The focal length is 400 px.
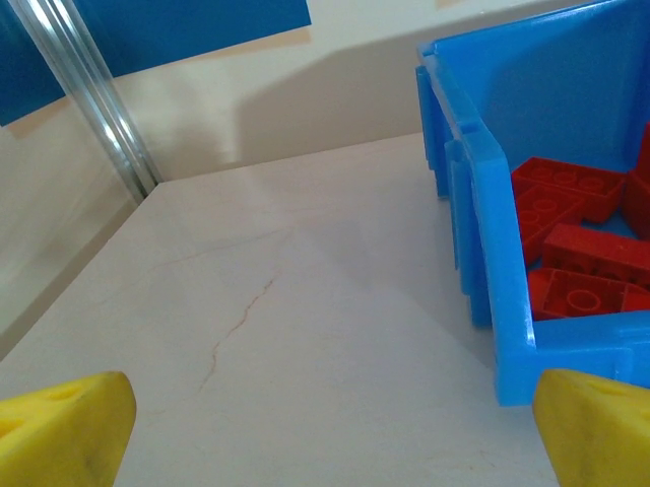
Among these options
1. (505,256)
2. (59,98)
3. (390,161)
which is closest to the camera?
(505,256)

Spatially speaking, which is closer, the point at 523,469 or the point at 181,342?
the point at 523,469

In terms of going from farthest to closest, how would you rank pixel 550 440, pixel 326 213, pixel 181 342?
pixel 326 213
pixel 181 342
pixel 550 440

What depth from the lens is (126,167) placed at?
519 mm

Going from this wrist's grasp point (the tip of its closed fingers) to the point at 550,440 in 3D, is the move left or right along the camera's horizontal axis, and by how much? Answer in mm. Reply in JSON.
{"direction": "right", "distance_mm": 48}

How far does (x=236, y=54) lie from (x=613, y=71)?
36.8 cm

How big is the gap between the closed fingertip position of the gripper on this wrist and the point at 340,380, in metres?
0.126

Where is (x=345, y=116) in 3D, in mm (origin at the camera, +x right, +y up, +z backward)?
(25, 155, -488)

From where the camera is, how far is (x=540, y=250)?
0.751 ft

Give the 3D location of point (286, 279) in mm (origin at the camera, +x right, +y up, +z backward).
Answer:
(-28, -27, -294)

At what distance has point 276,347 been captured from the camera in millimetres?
243

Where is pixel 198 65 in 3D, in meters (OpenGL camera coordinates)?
(-0.150, 0.209, -0.468)

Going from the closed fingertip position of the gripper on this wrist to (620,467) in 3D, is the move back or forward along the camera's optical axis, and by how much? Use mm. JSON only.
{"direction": "back", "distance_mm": 26}

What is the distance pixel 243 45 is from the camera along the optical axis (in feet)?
1.481

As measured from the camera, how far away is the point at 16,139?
38.5 cm

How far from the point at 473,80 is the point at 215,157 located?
1.157ft

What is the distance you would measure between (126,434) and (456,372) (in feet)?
0.513

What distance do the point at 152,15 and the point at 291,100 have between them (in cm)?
17.7

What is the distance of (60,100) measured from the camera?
1.446ft

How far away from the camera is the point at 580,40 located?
0.273 m

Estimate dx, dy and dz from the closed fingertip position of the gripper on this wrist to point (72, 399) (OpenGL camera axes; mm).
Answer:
(-51, 4, 16)

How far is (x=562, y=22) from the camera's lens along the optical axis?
0.884 feet

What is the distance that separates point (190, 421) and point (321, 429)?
7.5cm

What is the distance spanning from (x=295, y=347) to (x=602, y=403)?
0.184 m

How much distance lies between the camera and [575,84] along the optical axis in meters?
0.288

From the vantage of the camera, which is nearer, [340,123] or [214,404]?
[214,404]

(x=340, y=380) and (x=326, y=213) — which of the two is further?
(x=326, y=213)
